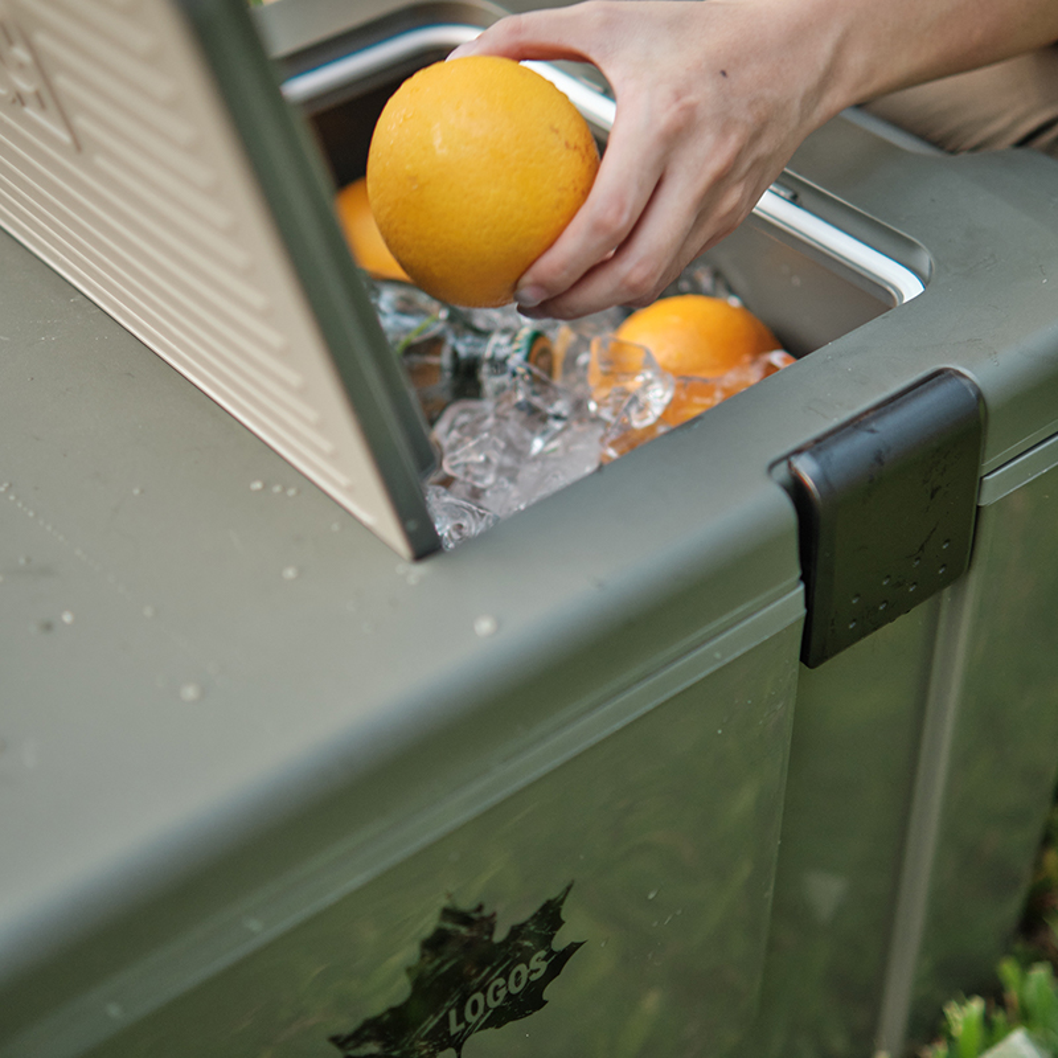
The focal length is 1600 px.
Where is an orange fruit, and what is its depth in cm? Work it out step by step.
Pixel: (476, 175)
Opposite edges: (439, 296), (511, 61)
Apparent size = √((511 − 439)² + (296 − 61)²) = 246 px
True size ≈ 7.9 cm
Distance from the camera = focal length × true size / apparent size = 1600 × 7.9 / 246 = 51.4 cm
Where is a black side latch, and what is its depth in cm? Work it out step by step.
Pixel: (888, 509)
Opposite edges: (808, 665), (954, 372)
Apparent size = √((954 − 808)² + (665 − 372)²) = 327 px
True size ≈ 10.5 cm
Distance from the camera = focal length × true size / apparent size = 1600 × 10.5 / 327 = 51.4 cm
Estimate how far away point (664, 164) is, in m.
0.523
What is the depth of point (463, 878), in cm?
48.2
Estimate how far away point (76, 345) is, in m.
0.548
